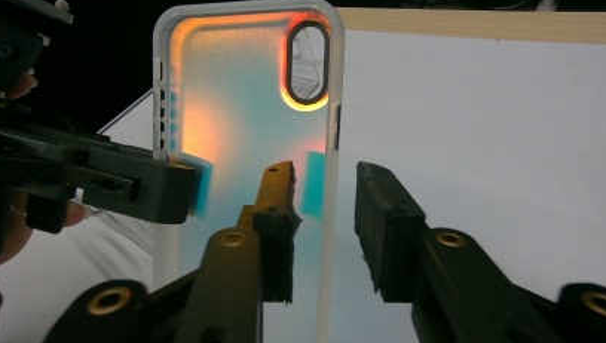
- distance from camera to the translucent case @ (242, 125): 13 cm
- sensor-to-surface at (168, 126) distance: 13 cm
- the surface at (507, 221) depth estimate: 21 cm
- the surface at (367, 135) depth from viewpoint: 30 cm
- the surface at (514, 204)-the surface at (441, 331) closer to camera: the surface at (441, 331)
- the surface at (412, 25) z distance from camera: 43 cm
